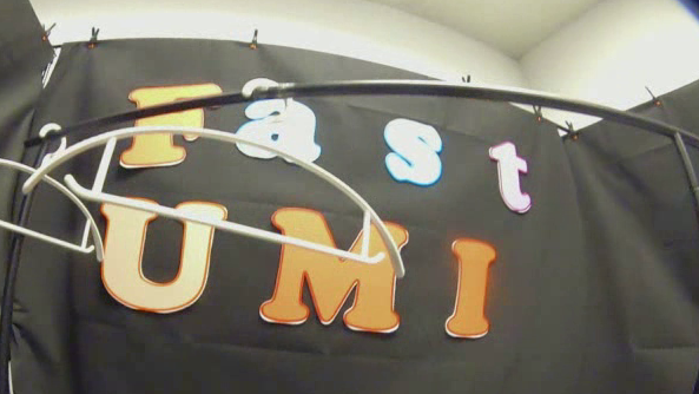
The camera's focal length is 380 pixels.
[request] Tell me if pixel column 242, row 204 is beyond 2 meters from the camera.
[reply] No.
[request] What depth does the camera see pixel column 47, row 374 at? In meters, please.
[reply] 0.644
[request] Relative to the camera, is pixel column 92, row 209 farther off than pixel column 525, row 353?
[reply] No.
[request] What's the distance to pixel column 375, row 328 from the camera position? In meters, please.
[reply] 0.904
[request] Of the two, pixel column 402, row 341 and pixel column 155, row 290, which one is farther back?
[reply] pixel column 402, row 341
